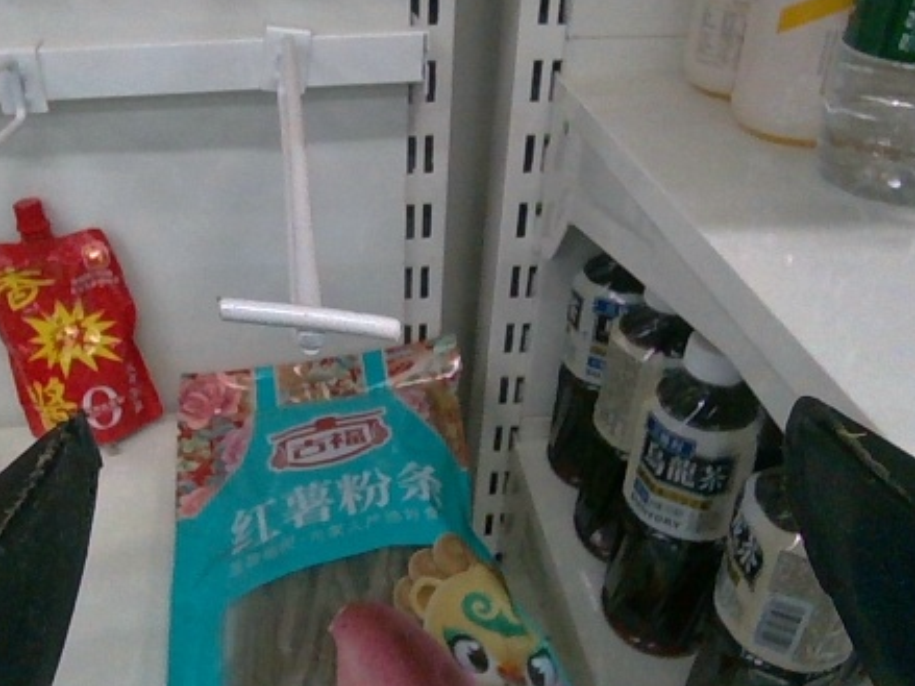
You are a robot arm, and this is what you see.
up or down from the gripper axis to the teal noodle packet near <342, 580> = down
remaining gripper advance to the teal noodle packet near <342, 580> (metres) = 0.21
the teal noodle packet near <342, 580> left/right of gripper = left
